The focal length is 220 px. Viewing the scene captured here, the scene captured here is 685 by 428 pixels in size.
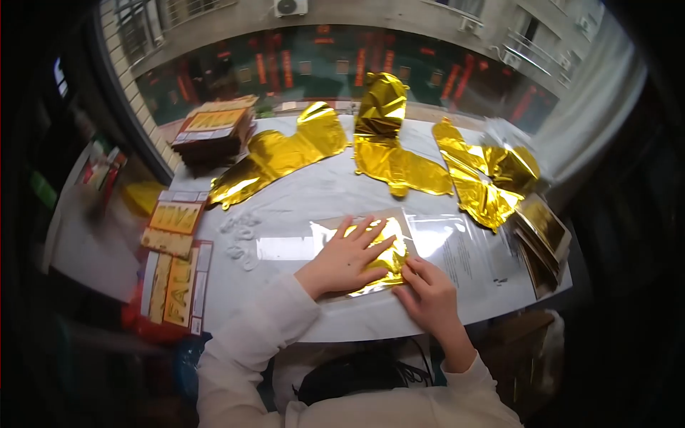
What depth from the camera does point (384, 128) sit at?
0.56m

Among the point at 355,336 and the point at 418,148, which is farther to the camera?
the point at 418,148

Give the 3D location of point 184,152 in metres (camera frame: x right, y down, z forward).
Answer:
(-0.440, -0.199, 0.439)

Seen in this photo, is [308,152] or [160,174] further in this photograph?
[160,174]

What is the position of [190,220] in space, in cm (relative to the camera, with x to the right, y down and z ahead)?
(-36.0, -1.4, 40.0)

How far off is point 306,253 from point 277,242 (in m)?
0.06

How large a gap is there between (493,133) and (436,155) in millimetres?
225

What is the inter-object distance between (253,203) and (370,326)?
1.137 feet

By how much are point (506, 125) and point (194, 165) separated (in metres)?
0.97

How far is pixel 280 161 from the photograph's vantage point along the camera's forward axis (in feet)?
1.66

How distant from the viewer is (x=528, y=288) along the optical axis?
0.39 meters

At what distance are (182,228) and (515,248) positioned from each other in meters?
0.81

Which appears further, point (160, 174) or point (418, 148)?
point (160, 174)

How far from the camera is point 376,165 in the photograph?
0.52 m

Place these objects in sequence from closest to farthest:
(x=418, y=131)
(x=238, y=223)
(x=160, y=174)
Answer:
1. (x=238, y=223)
2. (x=418, y=131)
3. (x=160, y=174)

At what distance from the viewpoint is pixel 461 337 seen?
31.2cm

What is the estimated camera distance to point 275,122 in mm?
578

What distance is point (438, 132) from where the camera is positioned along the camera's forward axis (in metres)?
0.60

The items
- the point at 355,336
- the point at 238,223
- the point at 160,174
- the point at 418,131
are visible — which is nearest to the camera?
the point at 355,336

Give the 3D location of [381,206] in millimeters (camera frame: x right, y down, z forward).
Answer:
(68, -44, 467)

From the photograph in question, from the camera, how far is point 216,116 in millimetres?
436

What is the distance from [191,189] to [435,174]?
2.043ft

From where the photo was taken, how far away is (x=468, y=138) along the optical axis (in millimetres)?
663
